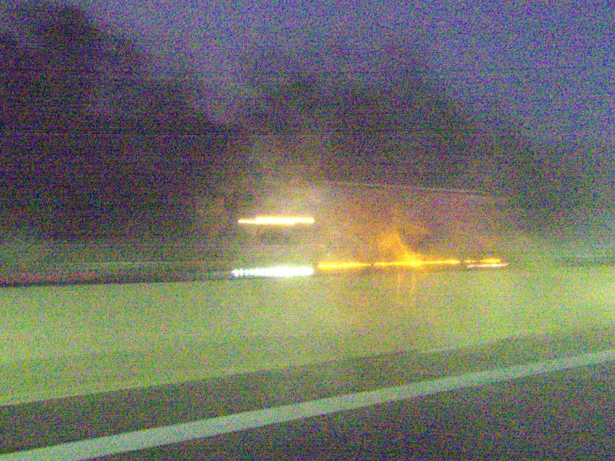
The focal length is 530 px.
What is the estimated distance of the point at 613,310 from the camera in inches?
347

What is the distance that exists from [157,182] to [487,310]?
27728 millimetres

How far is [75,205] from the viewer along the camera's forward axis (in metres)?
29.7

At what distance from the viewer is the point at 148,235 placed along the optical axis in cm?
2853

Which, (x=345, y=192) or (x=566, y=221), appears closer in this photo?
(x=345, y=192)

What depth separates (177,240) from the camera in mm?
29434

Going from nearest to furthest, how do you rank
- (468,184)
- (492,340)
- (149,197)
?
(492,340)
(468,184)
(149,197)

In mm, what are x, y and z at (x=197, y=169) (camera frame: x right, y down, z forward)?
(-7544, -4016, 35366)

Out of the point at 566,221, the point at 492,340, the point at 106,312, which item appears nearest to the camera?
the point at 106,312

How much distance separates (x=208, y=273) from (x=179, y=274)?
312 mm

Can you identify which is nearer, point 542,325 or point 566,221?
point 542,325

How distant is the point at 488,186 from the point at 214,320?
2317cm

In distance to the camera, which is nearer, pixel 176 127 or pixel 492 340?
pixel 492 340

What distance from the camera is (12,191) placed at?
90.6ft

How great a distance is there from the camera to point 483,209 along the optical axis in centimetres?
2581

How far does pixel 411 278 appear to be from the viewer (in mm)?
6827

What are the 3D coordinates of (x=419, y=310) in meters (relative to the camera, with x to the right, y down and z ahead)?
(1.43, 0.98, 6.90)

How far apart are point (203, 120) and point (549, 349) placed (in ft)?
133

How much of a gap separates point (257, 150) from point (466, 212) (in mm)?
25801

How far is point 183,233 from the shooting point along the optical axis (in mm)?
31580

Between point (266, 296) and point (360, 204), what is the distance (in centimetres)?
1638

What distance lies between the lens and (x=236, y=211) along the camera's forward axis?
115ft

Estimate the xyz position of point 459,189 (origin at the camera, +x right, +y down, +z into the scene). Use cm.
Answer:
(712, -185, 2532)
